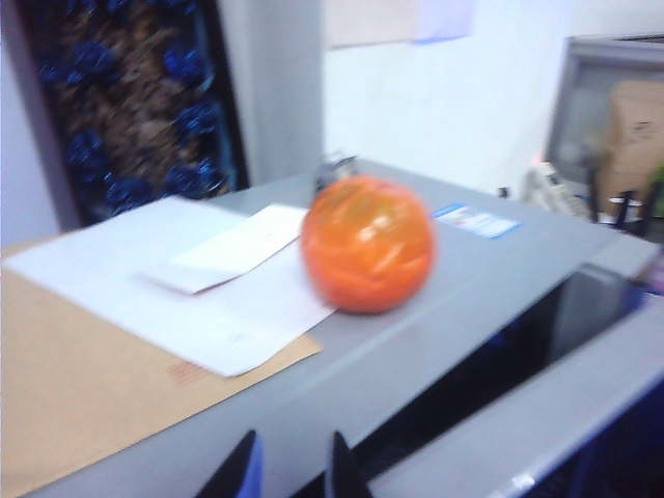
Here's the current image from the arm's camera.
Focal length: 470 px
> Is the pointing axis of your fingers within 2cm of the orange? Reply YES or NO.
NO
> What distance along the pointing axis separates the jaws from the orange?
13.8cm
